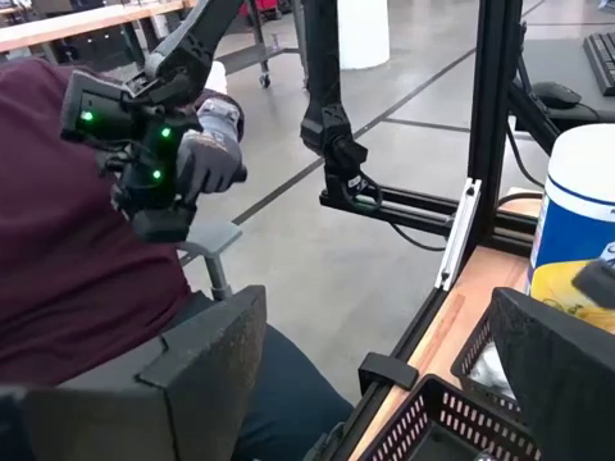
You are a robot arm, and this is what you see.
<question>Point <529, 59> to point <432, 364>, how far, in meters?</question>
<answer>0.932 meters.</answer>
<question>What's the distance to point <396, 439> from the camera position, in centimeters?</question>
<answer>35.5 centimeters.</answer>
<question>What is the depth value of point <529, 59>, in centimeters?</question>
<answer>102.3 centimeters.</answer>
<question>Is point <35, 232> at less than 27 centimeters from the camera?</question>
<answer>No.</answer>
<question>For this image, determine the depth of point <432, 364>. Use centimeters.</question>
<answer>44.5 centimeters.</answer>
